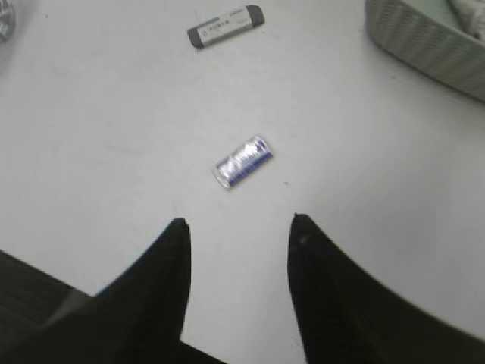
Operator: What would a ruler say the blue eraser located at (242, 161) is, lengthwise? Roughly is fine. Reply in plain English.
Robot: I'd guess 5 centimeters.
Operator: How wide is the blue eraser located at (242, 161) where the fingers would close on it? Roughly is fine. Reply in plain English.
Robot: Probably around 2 centimeters.
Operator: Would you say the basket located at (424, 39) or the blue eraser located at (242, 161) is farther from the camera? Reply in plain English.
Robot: The blue eraser.
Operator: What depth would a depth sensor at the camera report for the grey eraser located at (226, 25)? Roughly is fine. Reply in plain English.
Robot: The depth is 31 centimeters.
